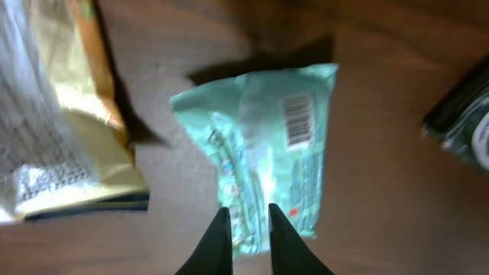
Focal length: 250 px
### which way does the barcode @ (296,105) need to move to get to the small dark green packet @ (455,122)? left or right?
Right.

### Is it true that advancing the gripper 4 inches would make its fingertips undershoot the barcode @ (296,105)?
No.

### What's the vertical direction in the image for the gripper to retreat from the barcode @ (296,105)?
Down.

